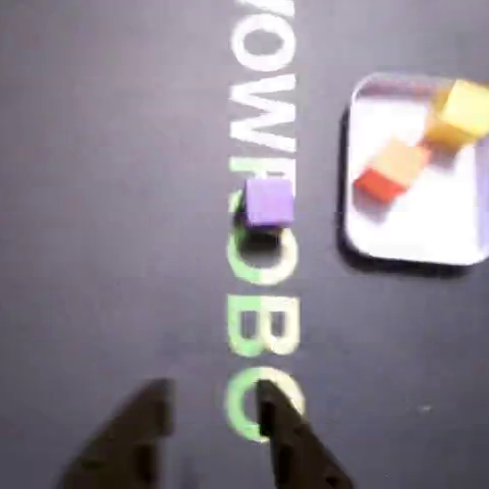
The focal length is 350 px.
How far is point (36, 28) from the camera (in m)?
0.251
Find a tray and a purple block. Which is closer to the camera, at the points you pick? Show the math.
Tray: pixel (472, 229), depth ≈ 23.7 cm
Purple block: pixel (269, 201), depth ≈ 21.5 cm
Comparison: 21.5 < 23.7
Closer: purple block
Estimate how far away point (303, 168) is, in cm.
24.3
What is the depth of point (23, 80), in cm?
24.5
